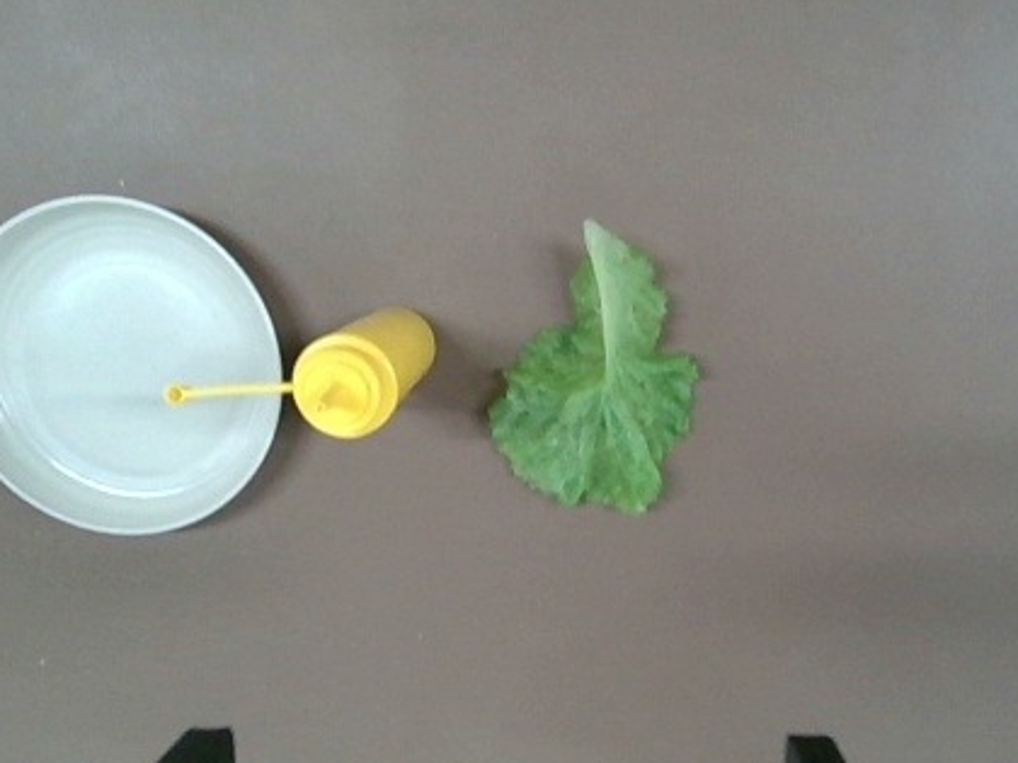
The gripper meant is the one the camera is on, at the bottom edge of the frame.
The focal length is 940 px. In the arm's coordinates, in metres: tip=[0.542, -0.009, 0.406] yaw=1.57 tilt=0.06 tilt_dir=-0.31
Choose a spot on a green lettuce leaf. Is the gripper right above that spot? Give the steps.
Green lettuce leaf: pixel (592, 410)
Spot straight below the gripper: (568, 400)
Offset right in the picture ≈ 0.014 m
Offset up in the picture ≈ -0.006 m
Picture right, in the arm's axes = (cos(yaw), sin(yaw)) = (cos(1.57), sin(1.57)) = (0.001, 1.000)
Picture up, in the arm's axes = (-sin(yaw), cos(yaw)) = (-1.000, 0.001)
Move = offset right * picture right + offset up * picture up = 0.014 * (0.001, 1.000) + (-0.006) * (-1.000, 0.001) = (0.006, 0.014) m
Goal = tip + move = (0.542, -0.009) + (0.006, 0.014) = (0.548, 0.005) m
Length of the move = sqrt(0.006^2 + 0.014^2) = 0.015 m
Lined up (within 0.02 m)? 0.015 < 0.02, so yes
